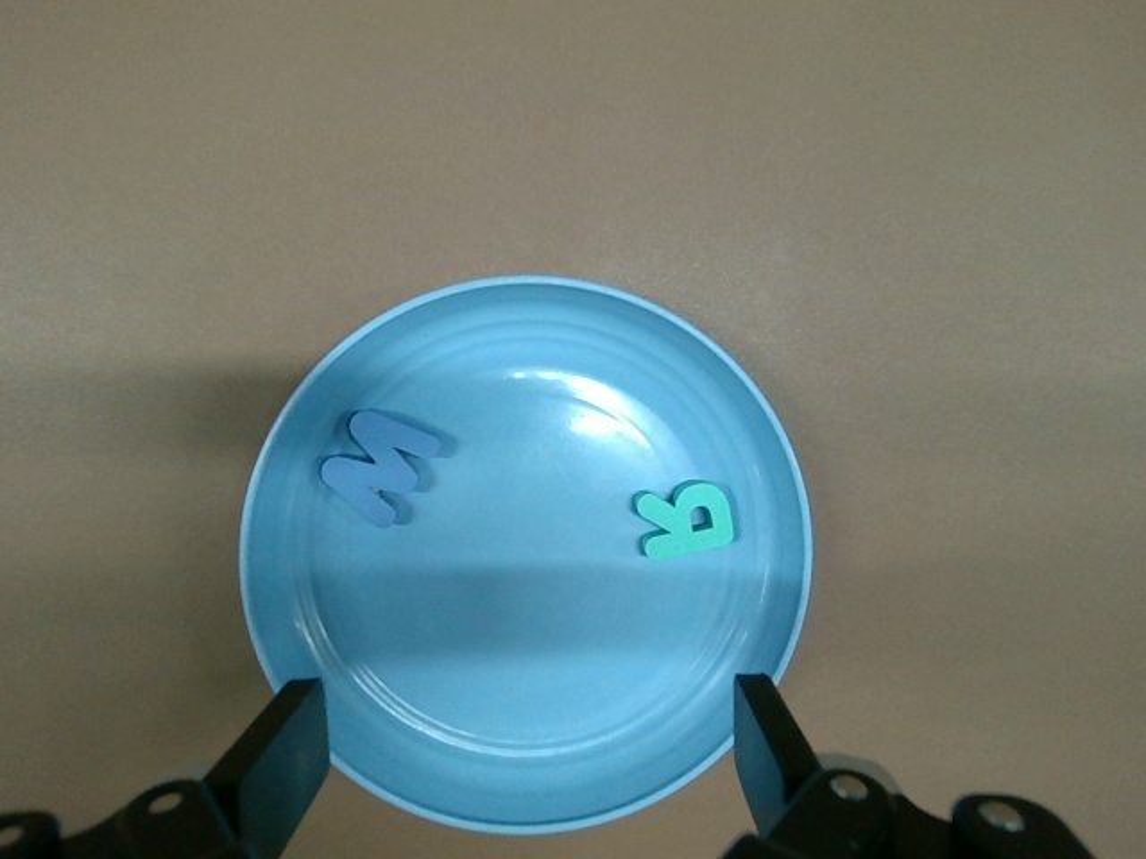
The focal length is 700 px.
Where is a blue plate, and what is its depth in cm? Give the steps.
Pixel: (527, 527)
Edge pixels: (355, 334), (700, 771)
Apparent size = √((700 − 355)² + (771 − 334)²) = 557 px
Actual size ≈ 19.4 cm
Distance = focal length × actual size ÷ apparent size = 700 × 19.4 ÷ 557 = 24.4 cm
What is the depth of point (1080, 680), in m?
0.286
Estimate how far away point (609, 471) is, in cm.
25.9
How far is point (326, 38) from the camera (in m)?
0.242
